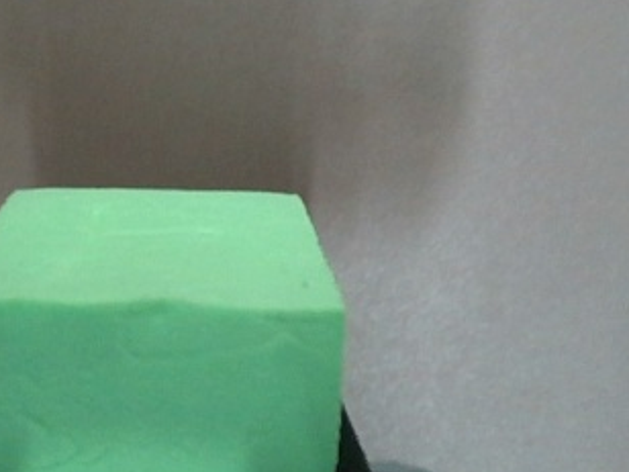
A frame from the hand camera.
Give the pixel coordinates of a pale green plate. There isn't a pale green plate in this view.
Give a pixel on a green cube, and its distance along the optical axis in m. 131,411, 0.11 meters
